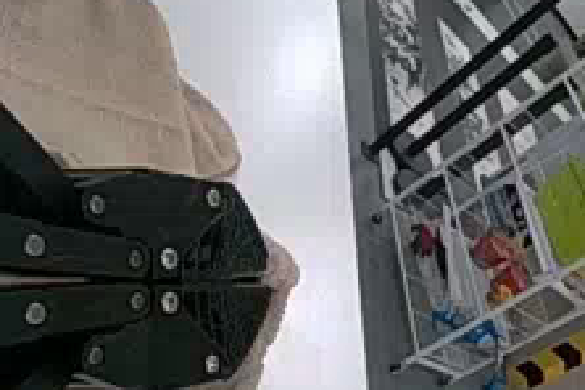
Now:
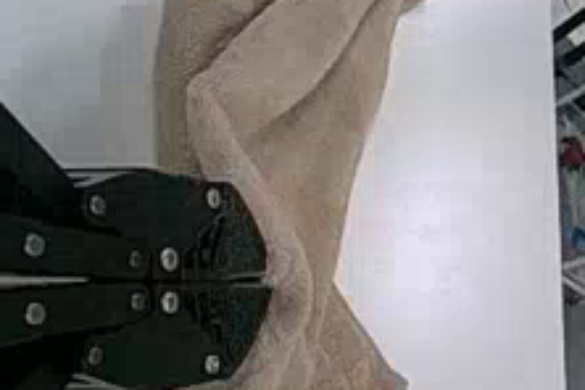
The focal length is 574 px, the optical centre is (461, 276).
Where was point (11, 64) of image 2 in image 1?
out of view
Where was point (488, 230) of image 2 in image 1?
[281, 353]
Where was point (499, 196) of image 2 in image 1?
[292, 317]
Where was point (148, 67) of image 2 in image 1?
out of view
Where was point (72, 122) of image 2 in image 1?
out of view
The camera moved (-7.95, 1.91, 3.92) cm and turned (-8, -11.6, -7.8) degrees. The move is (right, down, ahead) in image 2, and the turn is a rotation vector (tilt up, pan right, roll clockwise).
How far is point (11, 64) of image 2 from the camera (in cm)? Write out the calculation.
Same point in image 1: out of view, so can't triangulate
Depth: about 25.8 cm
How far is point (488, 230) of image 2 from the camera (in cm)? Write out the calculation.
Same point in image 1: (281, 353)
Lens distortion: small
With the camera's turn undone = (281, 353) rotated by (8, 11.6, 7.8) degrees = (400, 255)
Disparity in x = 400 - 488 = -88 px
Pixels from centre = 400 - 461 = -61 px
Depth = (focal length * move right - pixels from centre * move ahead) / disparity = (574 * (-7.95) - (-61) * 3.92) / (-88) = (-4563.3 - (-239.12)) / (-88) = -4324.18 / (-88) = 49.1 cm
